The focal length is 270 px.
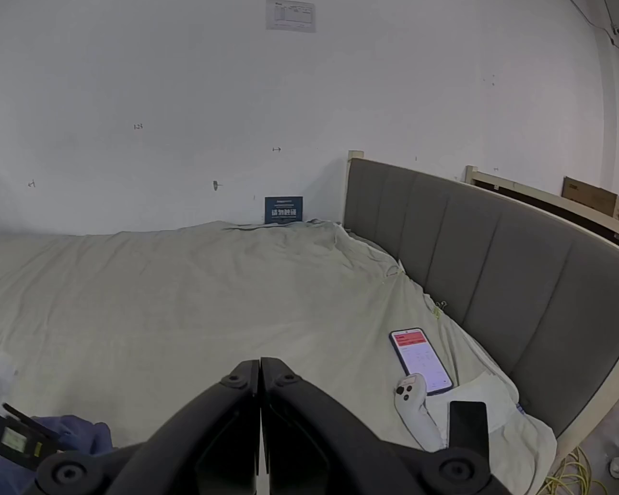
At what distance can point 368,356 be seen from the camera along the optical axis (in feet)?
1.582

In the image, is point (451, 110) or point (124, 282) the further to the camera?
point (451, 110)

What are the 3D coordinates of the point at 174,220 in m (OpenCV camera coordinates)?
(-0.607, -0.122, 1.120)

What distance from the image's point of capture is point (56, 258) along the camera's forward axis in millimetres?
683

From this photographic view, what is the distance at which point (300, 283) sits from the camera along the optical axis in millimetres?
705

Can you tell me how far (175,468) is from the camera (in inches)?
1.61

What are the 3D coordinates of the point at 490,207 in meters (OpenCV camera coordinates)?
(0.361, -0.075, 0.467)

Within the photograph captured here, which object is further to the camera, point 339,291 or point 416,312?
point 339,291

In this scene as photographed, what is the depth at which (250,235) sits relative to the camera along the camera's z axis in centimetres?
104.5

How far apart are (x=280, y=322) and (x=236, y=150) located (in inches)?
32.50

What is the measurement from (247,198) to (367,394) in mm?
977

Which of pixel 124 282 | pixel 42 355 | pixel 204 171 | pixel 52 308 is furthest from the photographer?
pixel 204 171

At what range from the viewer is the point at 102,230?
102.9 centimetres

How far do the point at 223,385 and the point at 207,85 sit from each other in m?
1.195

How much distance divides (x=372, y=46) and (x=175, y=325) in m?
1.384

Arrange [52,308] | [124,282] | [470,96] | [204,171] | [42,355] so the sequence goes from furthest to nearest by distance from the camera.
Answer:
[470,96] → [204,171] → [124,282] → [52,308] → [42,355]

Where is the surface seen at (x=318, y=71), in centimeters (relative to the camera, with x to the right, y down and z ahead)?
(6.4, -77.6, 104.7)

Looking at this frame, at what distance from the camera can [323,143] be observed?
1.183 meters

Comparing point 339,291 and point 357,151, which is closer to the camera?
point 339,291

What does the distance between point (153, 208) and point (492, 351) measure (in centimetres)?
128.8

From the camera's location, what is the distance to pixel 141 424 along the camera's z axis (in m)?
0.296

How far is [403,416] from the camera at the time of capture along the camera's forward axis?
0.360 metres

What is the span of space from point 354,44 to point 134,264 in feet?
4.265
